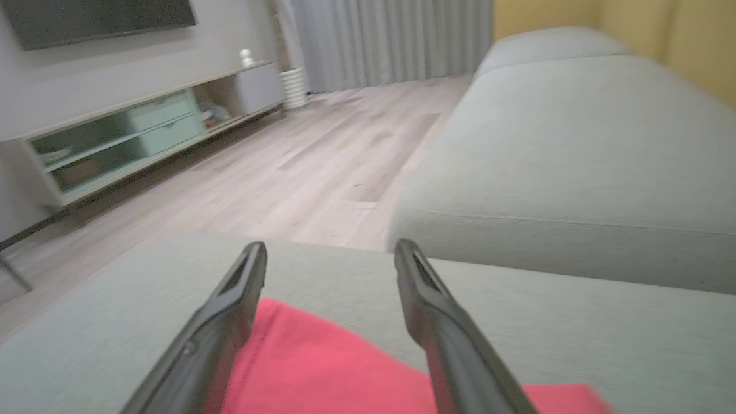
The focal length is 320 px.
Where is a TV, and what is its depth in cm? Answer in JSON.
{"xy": [73, 2], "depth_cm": 173.1}
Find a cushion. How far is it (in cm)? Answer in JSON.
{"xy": [578, 180], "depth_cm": 43.4}
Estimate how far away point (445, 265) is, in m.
0.34
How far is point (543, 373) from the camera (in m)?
0.20
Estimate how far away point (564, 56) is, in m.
1.18
